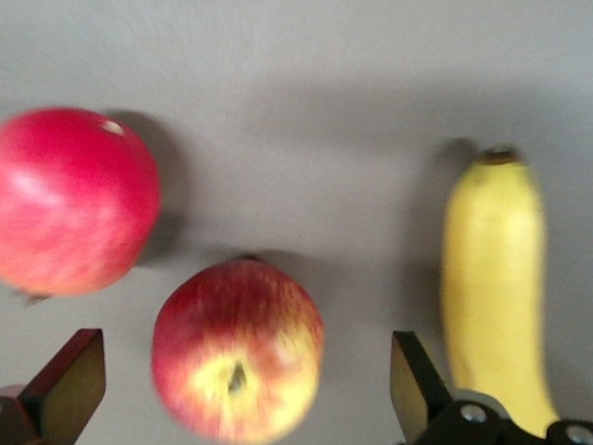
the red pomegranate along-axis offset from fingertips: 1.5 cm
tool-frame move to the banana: right: 9.8 cm / up: 1.0 cm / forward: 3.3 cm
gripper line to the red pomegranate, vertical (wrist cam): up: 5.2 cm
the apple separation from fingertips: 1.8 cm
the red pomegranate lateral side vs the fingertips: left
